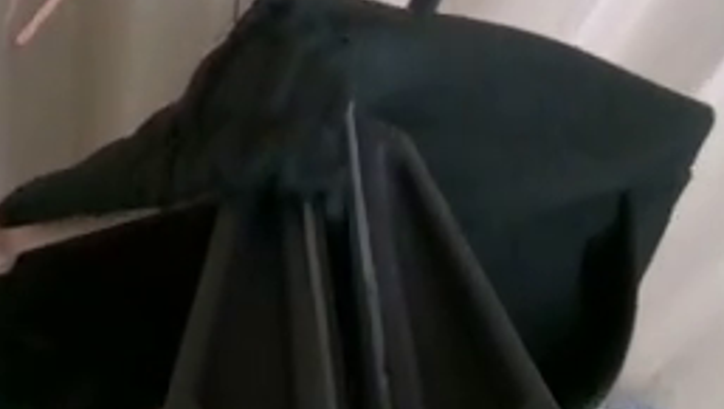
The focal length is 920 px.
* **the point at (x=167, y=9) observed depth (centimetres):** 88.8
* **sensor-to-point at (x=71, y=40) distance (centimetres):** 94.4
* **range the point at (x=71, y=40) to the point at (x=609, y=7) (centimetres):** 54.8
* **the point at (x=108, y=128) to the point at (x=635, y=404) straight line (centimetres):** 93.7
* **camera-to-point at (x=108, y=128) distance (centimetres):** 101.0
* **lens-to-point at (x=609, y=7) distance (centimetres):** 89.2
